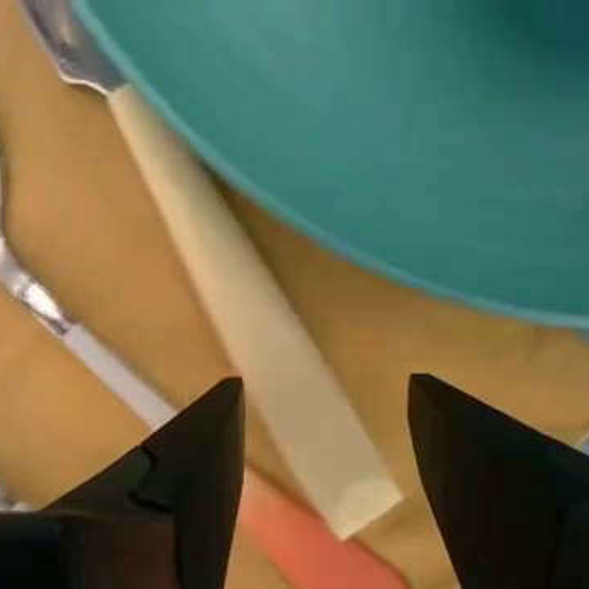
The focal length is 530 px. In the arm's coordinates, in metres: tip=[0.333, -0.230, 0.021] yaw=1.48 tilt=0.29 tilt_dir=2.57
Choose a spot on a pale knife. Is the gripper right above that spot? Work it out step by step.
Pale knife: at (238, 329)
Spot straight below the gripper: (319, 389)
Error right in the image ≈ -0.017 m
Error up in the image ≈ 0.012 m
Image right, in the arm's axes = (cos(yaw), sin(yaw)) = (cos(1.48), sin(1.48)) = (0.091, 0.996)
Image up, in the arm's axes = (-sin(yaw), cos(yaw)) = (-0.996, 0.091)
Move = error right · image right + error up · image up = -0.017 · (0.091, 0.996) + 0.012 · (-0.996, 0.091) = (-0.013, -0.016) m
Goal = tip + move = (0.333, -0.230) + (-0.013, -0.016) = (0.320, -0.246) m
Distance to move = √((-0.013)² + (-0.016)²) = 0.021 m
Lined up (within 0.02 m)? 0.021 ≥ 0.02, so no
